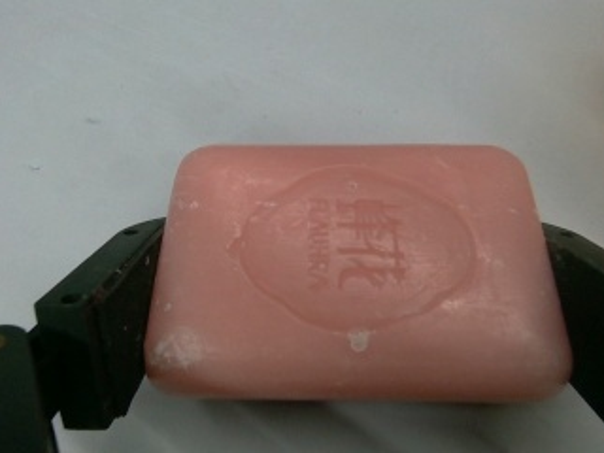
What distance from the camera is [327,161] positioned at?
0.260 ft

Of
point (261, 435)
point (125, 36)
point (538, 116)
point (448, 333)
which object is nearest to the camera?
point (448, 333)

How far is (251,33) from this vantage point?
14.7cm

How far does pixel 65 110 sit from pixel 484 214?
5.15 inches

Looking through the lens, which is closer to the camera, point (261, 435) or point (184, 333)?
point (184, 333)

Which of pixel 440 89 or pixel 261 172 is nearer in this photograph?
pixel 261 172

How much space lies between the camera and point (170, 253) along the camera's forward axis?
0.075 meters

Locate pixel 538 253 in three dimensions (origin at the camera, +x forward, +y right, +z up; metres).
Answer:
(0.072, 0.042, -0.005)

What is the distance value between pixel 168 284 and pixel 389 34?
119 mm

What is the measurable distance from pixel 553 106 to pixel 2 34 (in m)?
0.195

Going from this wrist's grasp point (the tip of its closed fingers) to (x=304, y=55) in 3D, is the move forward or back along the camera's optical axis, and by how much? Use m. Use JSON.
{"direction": "forward", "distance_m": 0.029}

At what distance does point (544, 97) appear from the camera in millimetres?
129

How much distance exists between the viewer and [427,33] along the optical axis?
14.4cm

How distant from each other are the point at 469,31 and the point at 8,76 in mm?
162

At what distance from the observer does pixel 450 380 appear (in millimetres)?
64

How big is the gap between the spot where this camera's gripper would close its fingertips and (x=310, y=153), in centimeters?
3.9

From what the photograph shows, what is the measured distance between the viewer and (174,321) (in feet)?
0.224

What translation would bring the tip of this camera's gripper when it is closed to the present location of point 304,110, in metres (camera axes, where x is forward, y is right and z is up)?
(0.018, -0.009, 0.043)

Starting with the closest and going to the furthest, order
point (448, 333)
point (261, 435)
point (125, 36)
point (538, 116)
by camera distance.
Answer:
1. point (448, 333)
2. point (261, 435)
3. point (538, 116)
4. point (125, 36)

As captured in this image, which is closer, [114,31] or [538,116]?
[538,116]

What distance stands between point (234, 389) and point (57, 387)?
0.092 feet

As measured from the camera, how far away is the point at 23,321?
0.103 metres

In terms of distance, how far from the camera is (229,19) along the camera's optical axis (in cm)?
15.1

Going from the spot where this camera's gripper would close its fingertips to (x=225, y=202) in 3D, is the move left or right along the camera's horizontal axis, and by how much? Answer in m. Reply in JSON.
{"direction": "left", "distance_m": 0.024}

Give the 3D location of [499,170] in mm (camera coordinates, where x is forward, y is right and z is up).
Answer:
(79, 38, 11)

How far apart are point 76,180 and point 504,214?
115 millimetres

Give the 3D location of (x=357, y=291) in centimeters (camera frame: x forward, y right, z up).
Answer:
(6.8, 0.9, -1.1)
